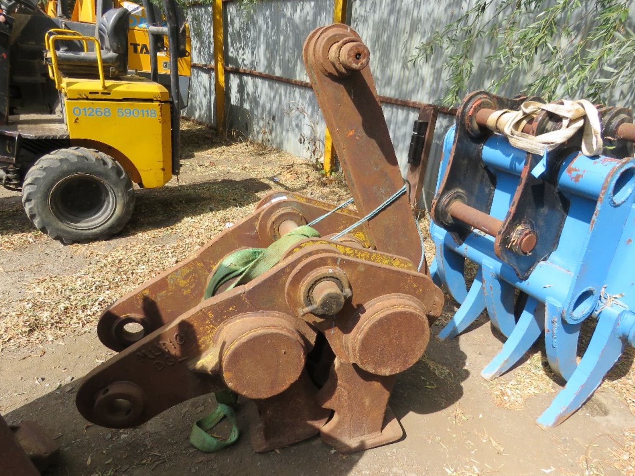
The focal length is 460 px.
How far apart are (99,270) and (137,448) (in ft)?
7.00

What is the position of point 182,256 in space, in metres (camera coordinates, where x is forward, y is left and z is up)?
(4.30, 1.25, -0.17)

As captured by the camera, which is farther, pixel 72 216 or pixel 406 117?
pixel 406 117

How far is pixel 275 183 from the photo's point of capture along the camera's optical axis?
6669mm

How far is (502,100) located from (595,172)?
2.20ft

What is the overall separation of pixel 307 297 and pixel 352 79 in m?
0.89

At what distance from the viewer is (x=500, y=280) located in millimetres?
2788

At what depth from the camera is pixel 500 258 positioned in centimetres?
231

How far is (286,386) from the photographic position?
1.77 metres

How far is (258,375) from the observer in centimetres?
170

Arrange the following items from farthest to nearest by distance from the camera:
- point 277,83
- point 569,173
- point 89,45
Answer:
point 277,83
point 89,45
point 569,173

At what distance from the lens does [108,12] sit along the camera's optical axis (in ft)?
17.5

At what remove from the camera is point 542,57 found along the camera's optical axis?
13.0 feet

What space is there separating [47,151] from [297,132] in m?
3.99

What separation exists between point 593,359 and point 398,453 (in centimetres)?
112

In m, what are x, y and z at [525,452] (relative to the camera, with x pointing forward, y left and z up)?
(2.28, -1.03, -1.06)

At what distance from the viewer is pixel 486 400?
8.60ft

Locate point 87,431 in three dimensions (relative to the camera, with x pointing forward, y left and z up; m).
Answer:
(2.29, 1.13, -0.95)

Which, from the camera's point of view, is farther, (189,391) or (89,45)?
(89,45)

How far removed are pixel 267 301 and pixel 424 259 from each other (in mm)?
893

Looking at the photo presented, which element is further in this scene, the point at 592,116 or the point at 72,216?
the point at 72,216

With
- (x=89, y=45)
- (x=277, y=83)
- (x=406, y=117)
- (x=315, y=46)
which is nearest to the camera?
(x=315, y=46)

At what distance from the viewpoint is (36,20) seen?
536cm
